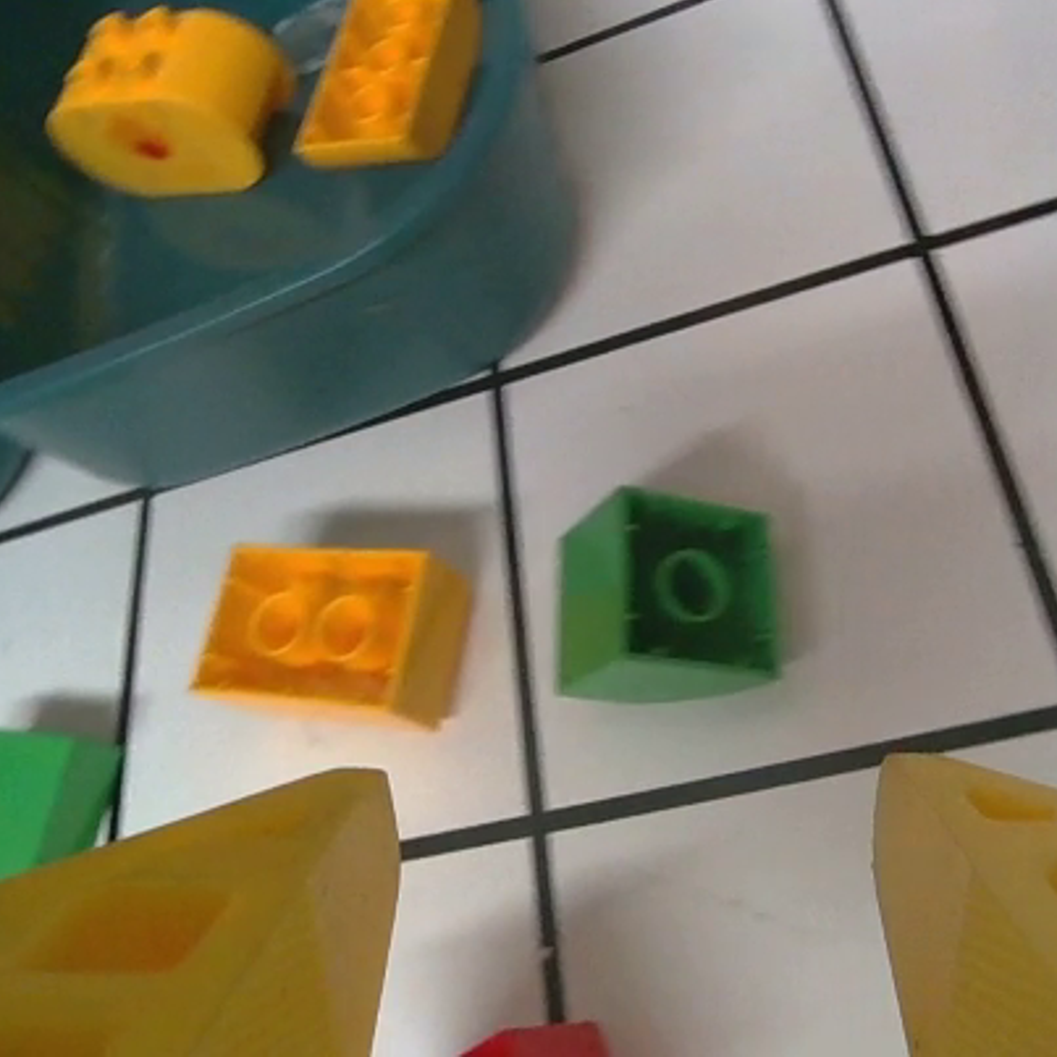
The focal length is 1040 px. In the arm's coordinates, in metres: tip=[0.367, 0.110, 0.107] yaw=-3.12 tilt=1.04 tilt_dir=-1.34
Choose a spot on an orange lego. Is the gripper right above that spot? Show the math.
Orange lego: at (313, 625)
Going straight down, the gripper lands at: (825, 923)
Offset right in the image: about -0.092 m
Offset up in the image: about 0.057 m
Image right, in the arm's axes = (cos(yaw), sin(yaw)) = (cos(-3.12), sin(-3.12)) = (-1.000, -0.022)
Image up, in the arm's axes = (-sin(yaw), cos(yaw)) = (0.022, -1.000)
Move = offset right * image right + offset up * image up = -0.092 * (-1.000, -0.022) + 0.057 * (0.022, -1.000) = (0.093, -0.055) m
Goal = tip + move = (0.367, 0.110) + (0.093, -0.055) = (0.460, 0.055) m
Distance to move = sqrt(0.093^2 + (-0.055)^2) = 0.108 m
Lined up (within 0.02 m)? 0.108 >= 0.02, so no
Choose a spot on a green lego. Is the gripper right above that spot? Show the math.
Green lego: at (670, 596)
Going straight down, the gripper lands at: (825, 923)
Offset right in the image: about -0.017 m
Offset up in the image: about 0.050 m
Image right, in the arm's axes = (cos(yaw), sin(yaw)) = (cos(-3.12), sin(-3.12)) = (-1.000, -0.022)
Image up, in the arm's axes = (-sin(yaw), cos(yaw)) = (0.022, -1.000)
Move = offset right * image right + offset up * image up = -0.017 * (-1.000, -0.022) + 0.050 * (0.022, -1.000) = (0.018, -0.050) m
Goal = tip + move = (0.367, 0.110) + (0.018, -0.050) = (0.385, 0.060) m
Distance to move = sqrt(0.018^2 + (-0.050)^2) = 0.053 m
Lined up (within 0.02 m)? 0.053 >= 0.02, so no
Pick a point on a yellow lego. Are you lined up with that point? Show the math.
Yellow lego: at (407, 45)
Going straight down, the gripper lands at: (825, 923)
Offset right in the image: about -0.078 m
Offset up in the image: about 0.211 m
Image right, in the arm's axes = (cos(yaw), sin(yaw)) = (cos(-3.12), sin(-3.12)) = (-1.000, -0.022)
Image up, in the arm's axes = (-sin(yaw), cos(yaw)) = (0.022, -1.000)
Move = offset right * image right + offset up * image up = -0.078 * (-1.000, -0.022) + 0.211 * (0.022, -1.000) = (0.083, -0.209) m
Goal = tip + move = (0.367, 0.110) + (0.083, -0.209) = (0.450, -0.099) m
Distance to move = sqrt(0.083^2 + (-0.209)^2) = 0.225 m
Lined up (within 0.02 m)? 0.225 >= 0.02, so no
